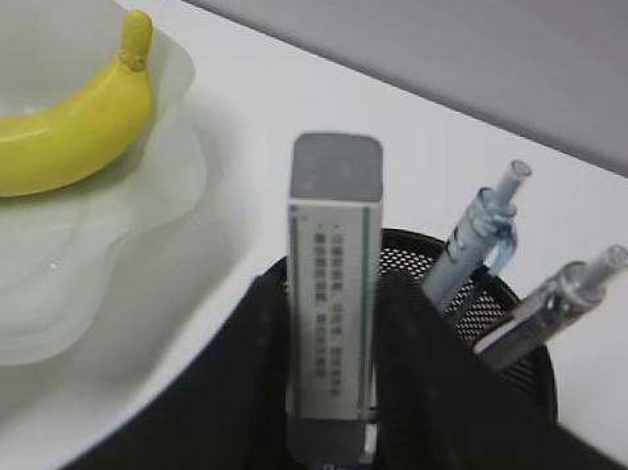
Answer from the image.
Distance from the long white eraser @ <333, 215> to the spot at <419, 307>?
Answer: 20 millimetres.
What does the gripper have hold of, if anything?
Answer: A long, pale block with printed text and a grey end
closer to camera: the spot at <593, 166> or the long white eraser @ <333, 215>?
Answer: The long white eraser @ <333, 215>.
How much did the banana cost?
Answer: The photo can't tell me what the banana cost.
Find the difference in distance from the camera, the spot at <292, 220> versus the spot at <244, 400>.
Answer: 28 millimetres.
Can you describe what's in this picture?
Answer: A dark gripper holds a long, pale block with printed text above a black mesh holder containing two pens, with a yellow banana in a translucent whitish bowl to the left, all on a white surface.
